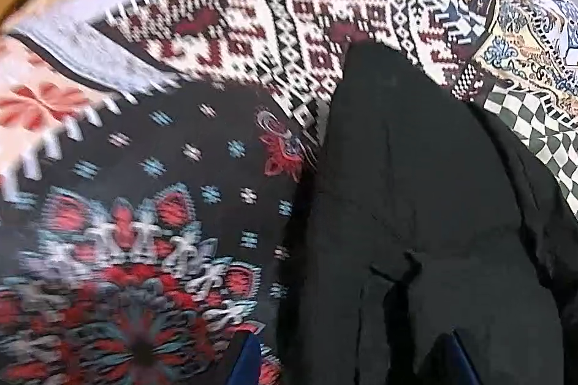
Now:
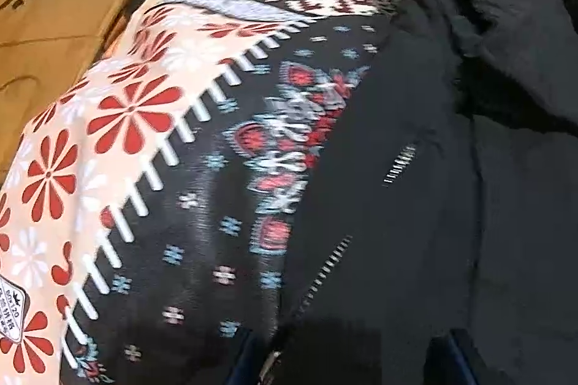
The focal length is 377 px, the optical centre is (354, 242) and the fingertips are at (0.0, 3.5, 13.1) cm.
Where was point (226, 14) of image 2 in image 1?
[59, 64]
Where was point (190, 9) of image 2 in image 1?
[23, 52]
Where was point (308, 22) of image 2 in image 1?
[142, 93]
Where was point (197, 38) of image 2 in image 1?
out of view
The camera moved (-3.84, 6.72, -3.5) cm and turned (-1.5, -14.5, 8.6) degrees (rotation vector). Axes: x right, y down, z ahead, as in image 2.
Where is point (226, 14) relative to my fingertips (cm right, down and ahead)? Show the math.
Match in image 1: (59, 64)
Lens distortion: too large to triangulate
Depth ≈ 18.4 cm
Right of the camera ≈ -7.6 cm
Down from the camera ≈ -13.5 cm
From the fingertips = (right, down, depth) − fingertips = (-7.6, -13.5, 18.4) − (0.0, 3.5, 13.1) = (-7.6, -17.0, 5.3) cm
Is that point where the fingertips would close? no
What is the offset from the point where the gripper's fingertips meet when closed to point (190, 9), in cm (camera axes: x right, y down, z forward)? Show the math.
Match in image 1: (23, 52)
Lens distortion: too large to triangulate
Depth ≈ 17.5 cm
Right of the camera ≈ -9.6 cm
Down from the camera ≈ -13.7 cm
From the fingertips = (right, down, depth) − fingertips = (-9.6, -13.7, 17.5) − (0.0, 3.5, 13.1) = (-9.6, -17.2, 4.4) cm
Is that point where the fingertips would close? no
